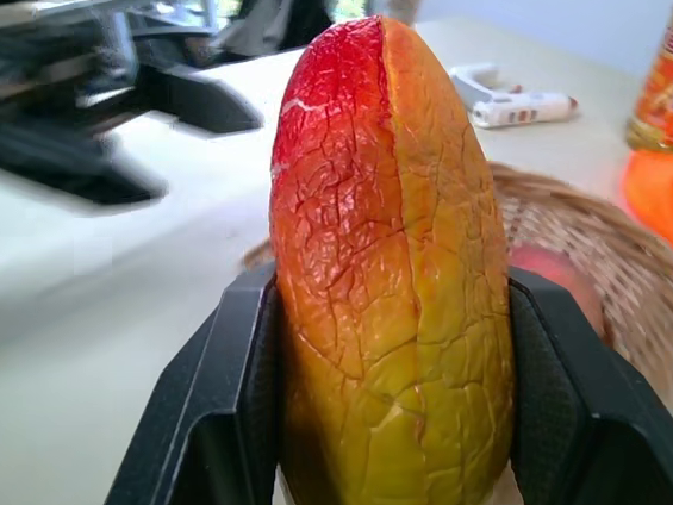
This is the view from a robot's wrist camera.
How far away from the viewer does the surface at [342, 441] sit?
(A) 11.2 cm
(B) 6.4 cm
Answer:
(B) 6.4 cm
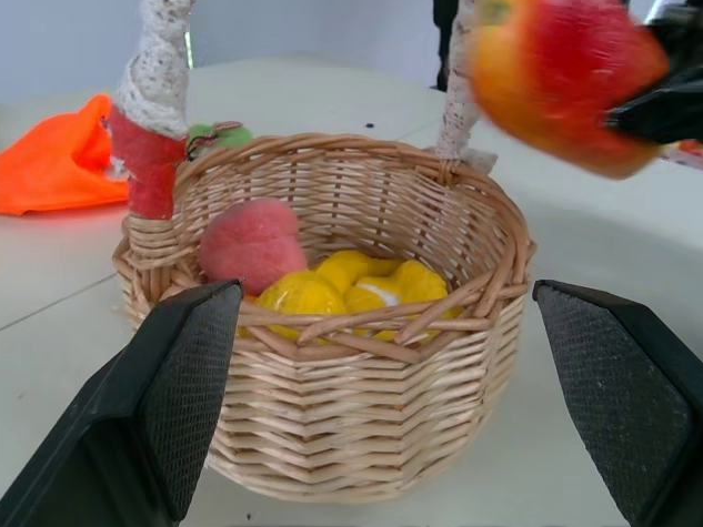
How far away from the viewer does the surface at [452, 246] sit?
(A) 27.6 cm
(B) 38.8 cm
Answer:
(A) 27.6 cm
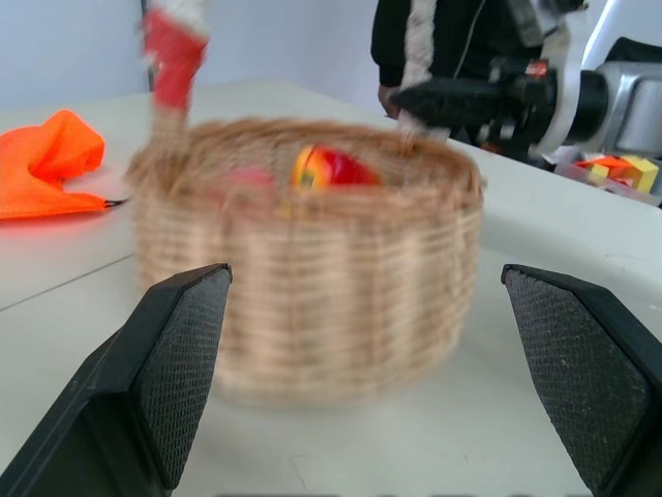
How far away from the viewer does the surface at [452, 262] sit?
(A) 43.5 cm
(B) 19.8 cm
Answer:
(B) 19.8 cm
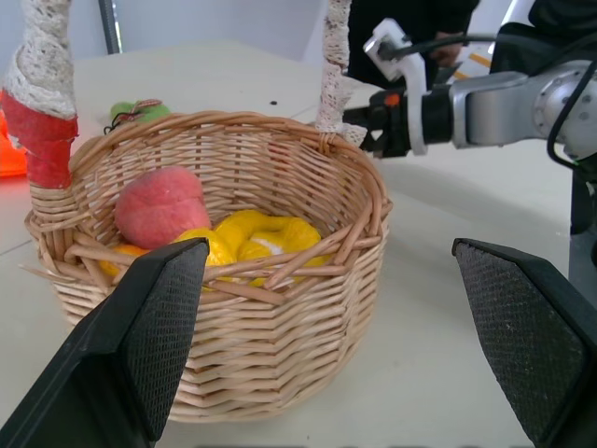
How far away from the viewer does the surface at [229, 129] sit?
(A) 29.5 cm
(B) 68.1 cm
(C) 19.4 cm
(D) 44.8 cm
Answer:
(A) 29.5 cm
